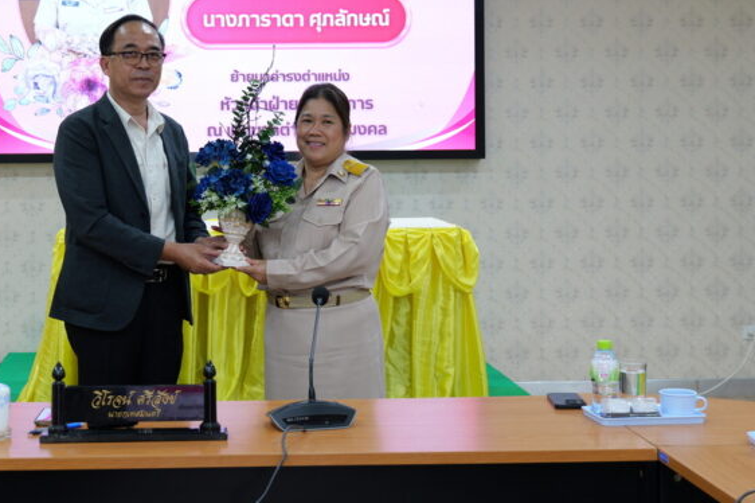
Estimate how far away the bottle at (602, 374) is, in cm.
310.0
